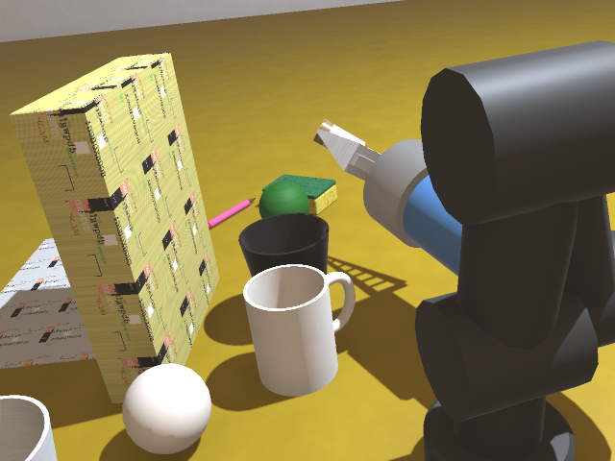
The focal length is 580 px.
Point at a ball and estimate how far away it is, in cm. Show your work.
Position in the image: (283, 200)
Edge pixels: (260, 200), (307, 196)
Size in pixels = √((307 − 260)² + (200 − 196)²) = 47 px
Physical size ≈ 6.0 cm
Depth = focal length × physical size / size in pixels = 580 × 6.0 / 47 = 74.0 cm
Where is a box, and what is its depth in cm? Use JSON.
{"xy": [124, 211], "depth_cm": 43.6}
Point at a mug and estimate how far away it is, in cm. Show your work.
Position in the image: (296, 331)
Edge pixels: (293, 264), (318, 389)
Size in pixels = √((318 − 293)² + (389 − 264)²) = 127 px
Physical size ≈ 10.9 cm
Depth = focal length × physical size / size in pixels = 580 × 10.9 / 127 = 49.8 cm
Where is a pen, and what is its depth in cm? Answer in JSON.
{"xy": [230, 213], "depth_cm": 82.6}
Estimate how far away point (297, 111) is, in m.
1.307
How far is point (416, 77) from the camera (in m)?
1.471
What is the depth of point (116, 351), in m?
0.479
